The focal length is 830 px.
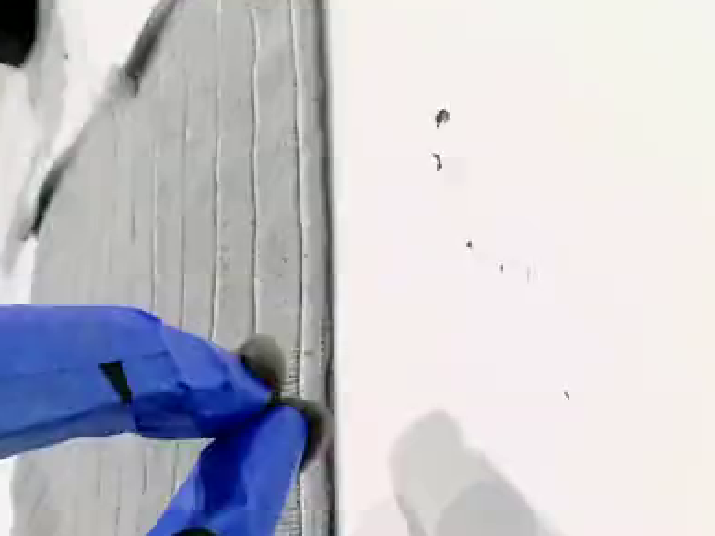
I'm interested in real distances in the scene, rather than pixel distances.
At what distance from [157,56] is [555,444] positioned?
222 millimetres

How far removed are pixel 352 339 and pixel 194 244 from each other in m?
0.088

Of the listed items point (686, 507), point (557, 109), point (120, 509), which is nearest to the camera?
point (686, 507)

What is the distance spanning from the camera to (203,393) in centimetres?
11.0

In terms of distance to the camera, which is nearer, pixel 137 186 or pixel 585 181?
pixel 585 181

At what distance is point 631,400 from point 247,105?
0.142 metres

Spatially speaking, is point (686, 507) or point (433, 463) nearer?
point (686, 507)

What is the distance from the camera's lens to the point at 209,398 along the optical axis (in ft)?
0.368

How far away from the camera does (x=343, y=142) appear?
185 mm

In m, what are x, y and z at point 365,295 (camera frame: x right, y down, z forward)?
(0.002, 0.006, 0.169)

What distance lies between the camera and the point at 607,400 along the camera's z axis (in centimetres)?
11.7

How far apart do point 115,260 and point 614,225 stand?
226 mm

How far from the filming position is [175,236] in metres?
0.257

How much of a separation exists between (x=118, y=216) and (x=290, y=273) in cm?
14.1

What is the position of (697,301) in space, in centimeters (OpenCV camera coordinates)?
(4.4, 0.4, 10.9)

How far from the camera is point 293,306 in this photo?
189 mm

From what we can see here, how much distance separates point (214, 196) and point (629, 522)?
15.7cm

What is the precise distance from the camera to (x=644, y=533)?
108 mm

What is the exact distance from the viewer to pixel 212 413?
0.115m

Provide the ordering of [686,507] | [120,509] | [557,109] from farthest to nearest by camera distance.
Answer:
[120,509], [557,109], [686,507]

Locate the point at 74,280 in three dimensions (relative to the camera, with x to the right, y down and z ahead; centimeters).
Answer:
(-11.9, 0.6, 35.3)

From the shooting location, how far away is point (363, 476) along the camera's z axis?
0.160 meters

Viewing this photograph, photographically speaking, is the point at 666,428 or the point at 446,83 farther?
the point at 446,83
